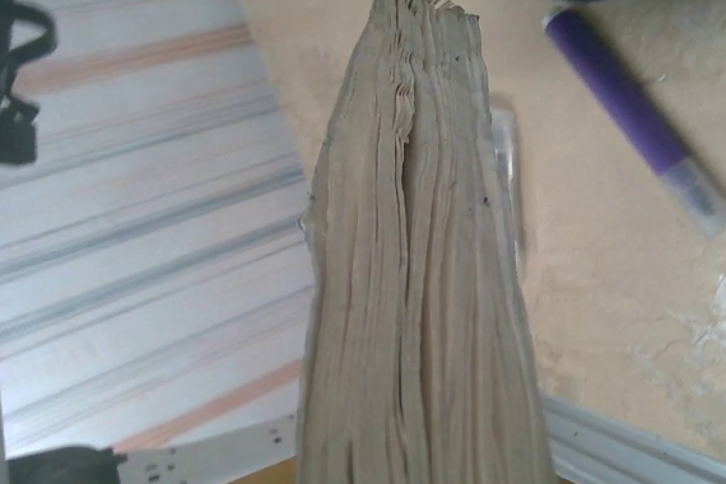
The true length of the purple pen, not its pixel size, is 129 millimetres.
